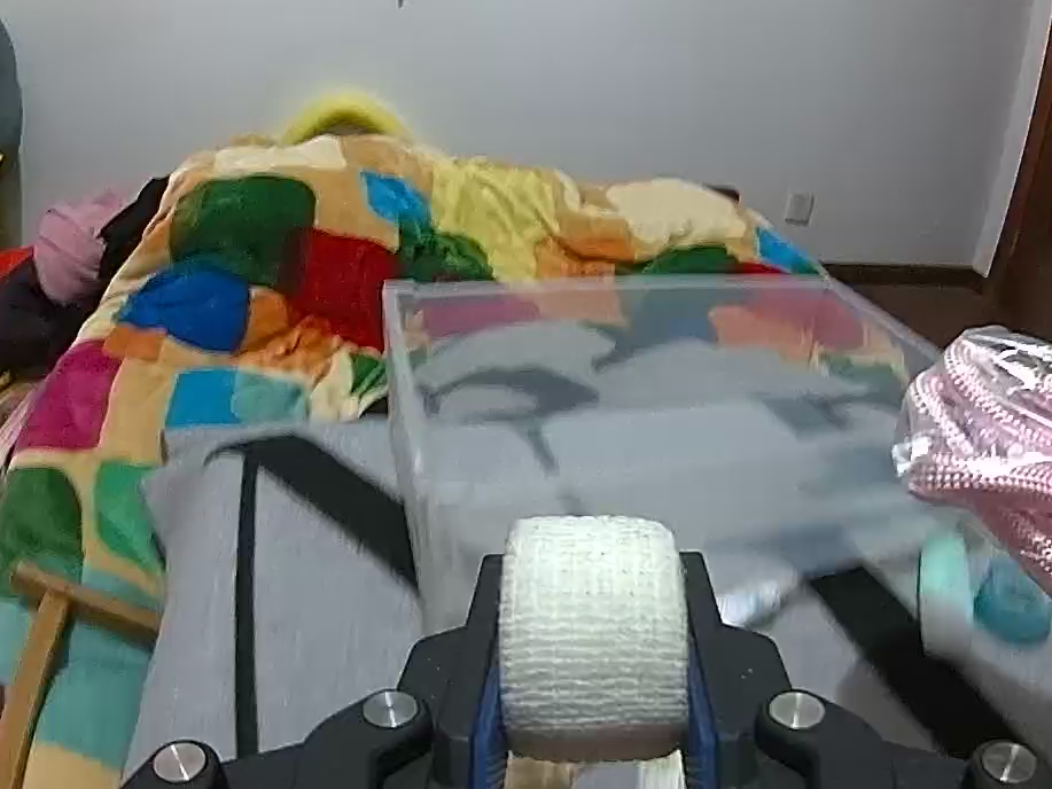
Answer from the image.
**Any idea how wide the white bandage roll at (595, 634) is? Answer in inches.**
1.0 inches

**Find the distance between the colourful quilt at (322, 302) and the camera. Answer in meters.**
0.686 meters

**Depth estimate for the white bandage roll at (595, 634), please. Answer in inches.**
3.4 inches

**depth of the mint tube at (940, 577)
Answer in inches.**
10.5 inches

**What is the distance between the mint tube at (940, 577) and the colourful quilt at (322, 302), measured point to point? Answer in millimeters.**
624 millimeters

